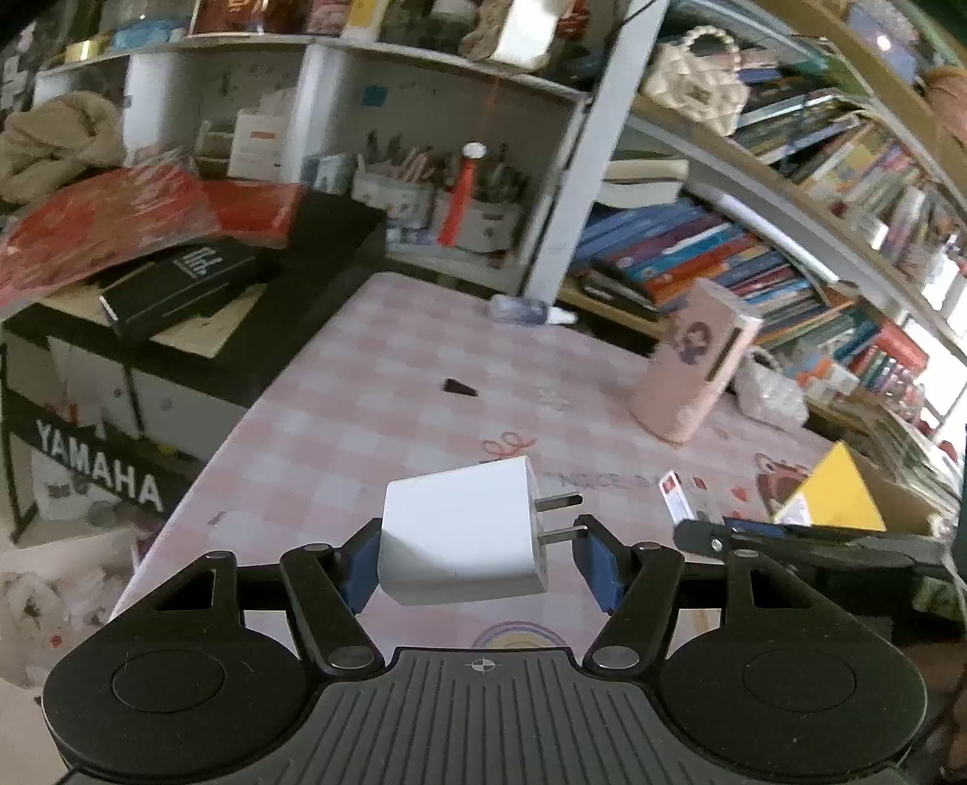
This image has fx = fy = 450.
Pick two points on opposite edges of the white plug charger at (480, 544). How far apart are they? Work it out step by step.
Real size ~ 4.1 cm
Edge pixels: (471, 466), (487, 600)
Size in the image = sqrt((487 - 471)**2 + (600 - 466)**2) = 135 px
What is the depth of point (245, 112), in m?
0.535
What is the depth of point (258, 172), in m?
0.586
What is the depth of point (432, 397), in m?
0.400
